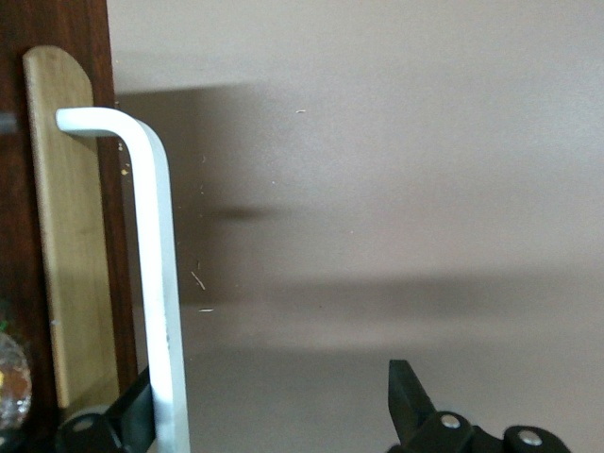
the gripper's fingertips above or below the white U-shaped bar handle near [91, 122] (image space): below
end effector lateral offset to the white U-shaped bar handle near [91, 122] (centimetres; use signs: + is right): -6.3
